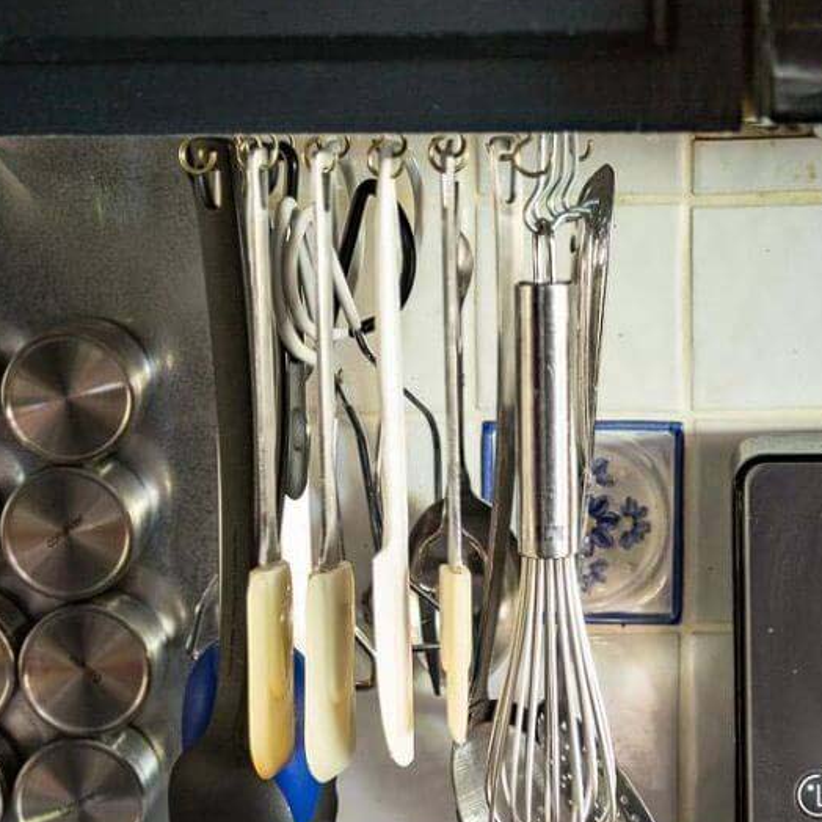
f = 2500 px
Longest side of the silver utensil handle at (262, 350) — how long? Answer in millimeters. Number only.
181
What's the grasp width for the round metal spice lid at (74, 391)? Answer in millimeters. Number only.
63
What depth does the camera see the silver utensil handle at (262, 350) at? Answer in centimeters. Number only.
108.4
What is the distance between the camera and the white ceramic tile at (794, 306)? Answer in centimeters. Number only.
118.6
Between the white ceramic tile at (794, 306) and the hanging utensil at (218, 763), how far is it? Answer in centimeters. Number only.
35.0
